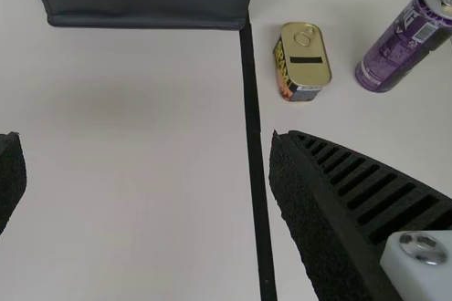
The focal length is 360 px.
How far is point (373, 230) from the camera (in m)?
0.07
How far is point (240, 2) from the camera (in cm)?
49.8
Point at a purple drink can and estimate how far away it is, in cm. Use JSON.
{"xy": [433, 16], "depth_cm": 36.8}
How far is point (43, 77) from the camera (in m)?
0.50
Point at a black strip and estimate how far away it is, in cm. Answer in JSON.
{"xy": [248, 65], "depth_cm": 51.5}
